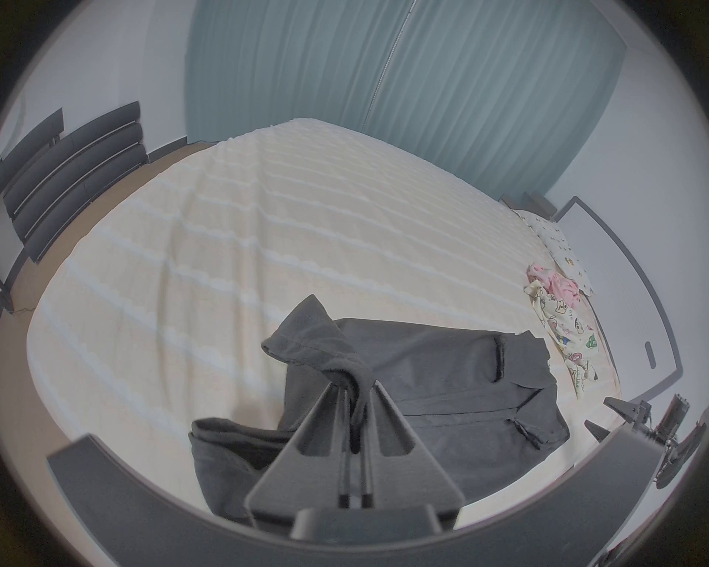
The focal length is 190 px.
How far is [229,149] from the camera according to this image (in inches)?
15.68

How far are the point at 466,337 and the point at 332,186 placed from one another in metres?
0.40

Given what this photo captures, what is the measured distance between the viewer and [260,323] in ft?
0.61

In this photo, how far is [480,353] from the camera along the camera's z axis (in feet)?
0.79

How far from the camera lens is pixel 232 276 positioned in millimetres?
206

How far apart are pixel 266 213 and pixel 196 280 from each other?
0.16 metres

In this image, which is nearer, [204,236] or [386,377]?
[386,377]

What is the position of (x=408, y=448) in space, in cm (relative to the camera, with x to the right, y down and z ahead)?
(1.7, 5.0, 4.6)

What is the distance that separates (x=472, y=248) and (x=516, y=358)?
0.30m

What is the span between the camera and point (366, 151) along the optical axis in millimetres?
679

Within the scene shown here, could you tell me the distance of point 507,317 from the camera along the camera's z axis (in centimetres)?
33.1

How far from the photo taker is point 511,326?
31.9 centimetres

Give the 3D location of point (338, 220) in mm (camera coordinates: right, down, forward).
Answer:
(-26, -112, 330)

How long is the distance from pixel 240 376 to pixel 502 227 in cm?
101.1

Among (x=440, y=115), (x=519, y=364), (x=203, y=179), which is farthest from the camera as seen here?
(x=440, y=115)

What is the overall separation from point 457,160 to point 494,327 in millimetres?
1481

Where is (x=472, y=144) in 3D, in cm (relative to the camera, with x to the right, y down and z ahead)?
(89.2, -103.8, 108.9)

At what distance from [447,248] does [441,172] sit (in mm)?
792

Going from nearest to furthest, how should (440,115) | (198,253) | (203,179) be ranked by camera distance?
(198,253)
(203,179)
(440,115)

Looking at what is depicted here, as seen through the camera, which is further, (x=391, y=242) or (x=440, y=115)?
(x=440, y=115)

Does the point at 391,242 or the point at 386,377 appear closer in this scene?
the point at 386,377

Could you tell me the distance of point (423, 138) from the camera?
114.0 centimetres

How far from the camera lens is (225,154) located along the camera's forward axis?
37.8 cm
